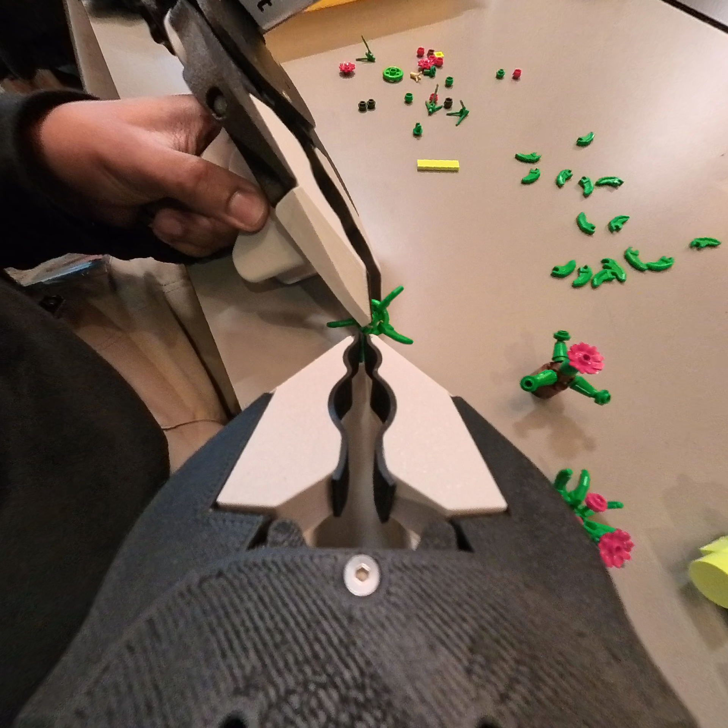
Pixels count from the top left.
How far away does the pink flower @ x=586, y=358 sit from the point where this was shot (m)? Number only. 0.137
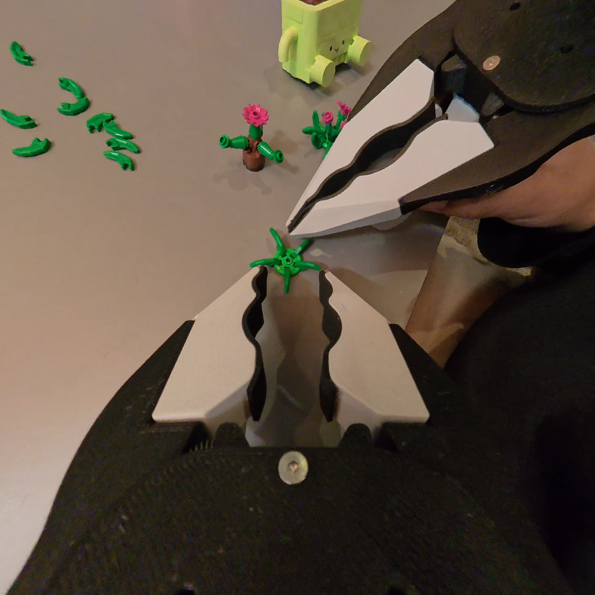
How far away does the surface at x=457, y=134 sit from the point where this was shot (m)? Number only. 0.109
